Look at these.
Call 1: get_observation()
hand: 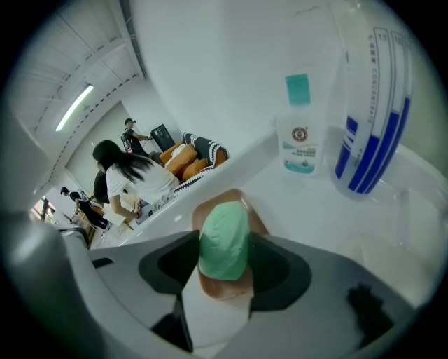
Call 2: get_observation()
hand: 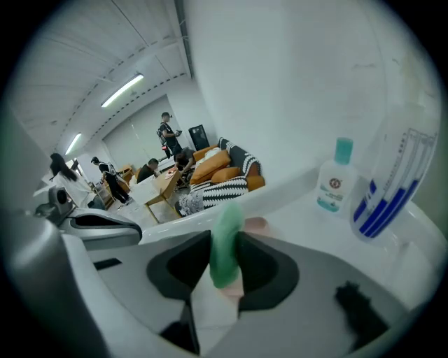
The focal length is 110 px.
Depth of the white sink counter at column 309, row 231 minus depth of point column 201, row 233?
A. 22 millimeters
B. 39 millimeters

B

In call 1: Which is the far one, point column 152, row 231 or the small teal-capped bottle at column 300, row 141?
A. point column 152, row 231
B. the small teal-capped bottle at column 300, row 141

A

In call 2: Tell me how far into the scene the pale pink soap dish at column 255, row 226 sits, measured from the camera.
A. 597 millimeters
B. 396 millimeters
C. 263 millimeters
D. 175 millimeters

D

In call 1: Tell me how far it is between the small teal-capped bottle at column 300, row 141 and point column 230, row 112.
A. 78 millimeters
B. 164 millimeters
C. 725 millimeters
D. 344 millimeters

D

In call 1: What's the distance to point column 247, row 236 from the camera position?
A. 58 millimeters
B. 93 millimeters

B

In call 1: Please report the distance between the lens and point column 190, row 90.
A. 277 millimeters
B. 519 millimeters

B

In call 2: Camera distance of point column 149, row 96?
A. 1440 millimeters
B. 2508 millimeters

B

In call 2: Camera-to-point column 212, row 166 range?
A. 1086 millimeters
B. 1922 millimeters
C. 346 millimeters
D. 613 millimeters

A

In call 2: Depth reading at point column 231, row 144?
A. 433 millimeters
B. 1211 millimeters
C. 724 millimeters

B

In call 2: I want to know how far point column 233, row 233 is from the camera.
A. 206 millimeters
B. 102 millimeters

B

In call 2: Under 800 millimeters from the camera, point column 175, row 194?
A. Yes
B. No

B

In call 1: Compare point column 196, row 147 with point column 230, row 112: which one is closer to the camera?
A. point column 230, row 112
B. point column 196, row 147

A

